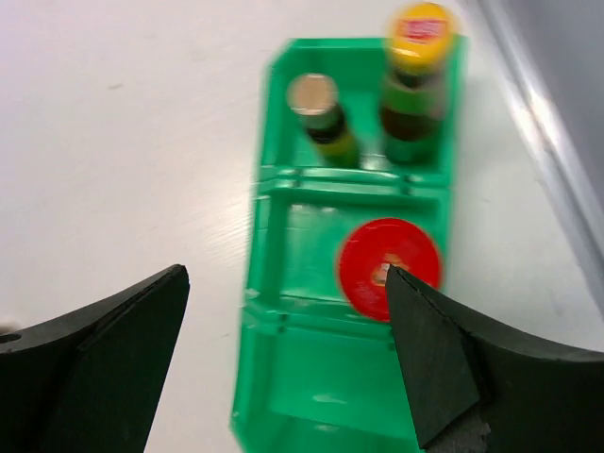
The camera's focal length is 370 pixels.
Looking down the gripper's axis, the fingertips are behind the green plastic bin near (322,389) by 3.1 centimeters.
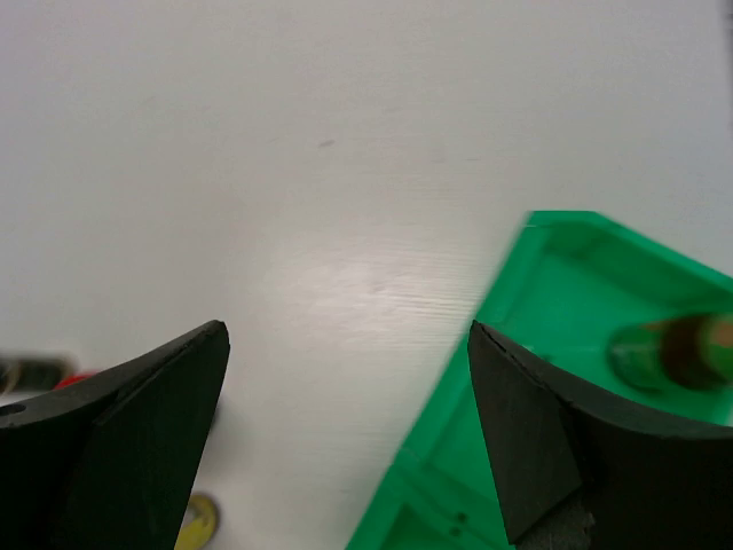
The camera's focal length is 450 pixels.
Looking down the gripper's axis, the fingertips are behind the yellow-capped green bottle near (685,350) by 6.3 centimeters.
